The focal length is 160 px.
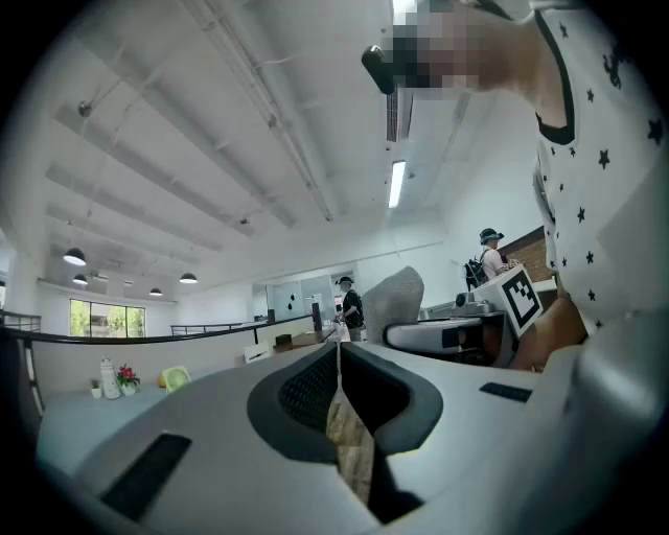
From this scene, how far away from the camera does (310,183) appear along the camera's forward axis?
273.1cm

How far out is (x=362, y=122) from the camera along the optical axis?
5.908 feet

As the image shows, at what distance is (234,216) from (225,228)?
615mm

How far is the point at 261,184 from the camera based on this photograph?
109.70 inches

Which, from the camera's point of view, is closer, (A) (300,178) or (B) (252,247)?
(A) (300,178)

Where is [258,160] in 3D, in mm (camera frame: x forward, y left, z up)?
(2229, 1304, 1780)

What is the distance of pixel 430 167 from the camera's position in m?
2.46

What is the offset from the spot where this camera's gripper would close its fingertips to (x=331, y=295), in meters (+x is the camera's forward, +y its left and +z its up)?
(5.522, 0.154, -1.024)

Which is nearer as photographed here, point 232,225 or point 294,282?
point 232,225

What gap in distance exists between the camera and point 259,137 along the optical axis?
5.996 ft

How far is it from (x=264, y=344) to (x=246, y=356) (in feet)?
1.03

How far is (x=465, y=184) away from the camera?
2.43 meters

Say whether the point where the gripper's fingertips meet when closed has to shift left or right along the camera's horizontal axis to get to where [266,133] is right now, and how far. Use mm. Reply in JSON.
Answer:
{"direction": "left", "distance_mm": 1024}

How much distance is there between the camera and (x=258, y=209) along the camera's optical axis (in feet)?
10.16

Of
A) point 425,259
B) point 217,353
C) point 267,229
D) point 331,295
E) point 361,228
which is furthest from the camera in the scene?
point 331,295

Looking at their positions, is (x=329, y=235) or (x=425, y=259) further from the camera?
(x=329, y=235)

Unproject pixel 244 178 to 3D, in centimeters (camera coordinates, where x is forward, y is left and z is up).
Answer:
(248.7, 171.1, 163.1)

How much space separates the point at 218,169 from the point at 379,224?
3.72 metres

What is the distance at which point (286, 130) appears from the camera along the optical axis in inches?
64.37

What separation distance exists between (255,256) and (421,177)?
4791mm

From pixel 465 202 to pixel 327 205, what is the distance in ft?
9.80

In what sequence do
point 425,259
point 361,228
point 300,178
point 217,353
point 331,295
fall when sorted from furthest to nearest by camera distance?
point 331,295, point 361,228, point 425,259, point 300,178, point 217,353

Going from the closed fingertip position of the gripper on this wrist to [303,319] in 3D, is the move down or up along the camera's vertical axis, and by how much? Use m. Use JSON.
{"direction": "down", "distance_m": 0.932}

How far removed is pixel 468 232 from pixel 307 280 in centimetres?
512.6

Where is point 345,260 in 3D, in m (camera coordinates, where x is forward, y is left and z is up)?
(3.972, -0.241, 0.119)

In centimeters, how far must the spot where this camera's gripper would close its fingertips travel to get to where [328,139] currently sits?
277.6

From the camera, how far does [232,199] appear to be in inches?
119.23
